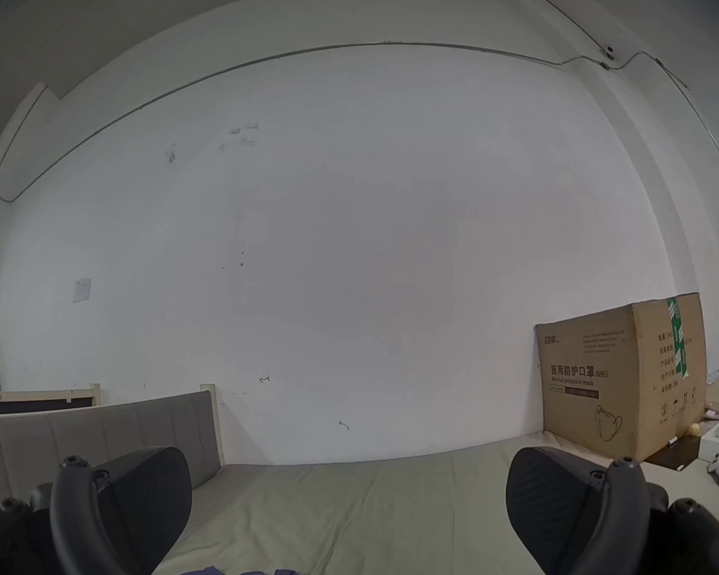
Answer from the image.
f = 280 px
Q1. Depth to the point at 449,275, please.
A1. around 4.0 ft

Q2. What's the depth of the point at 305,551 in this frame?
A2. around 1.4 ft

Q3. Would you say the point at 399,228 lies more than 2 ft from where the camera is?
A3. yes

Q4. Estimate the distance from the camera to the point at 254,336.
A4. around 3.9 ft

Q5. what depth is the point at 480,311 at
A5. around 3.9 ft

Q6. What's the distance from my viewpoint to the point at 490,278?
A6. around 4.0 ft

Q7. Quick one: depth of the point at 492,252?
A7. around 4.1 ft

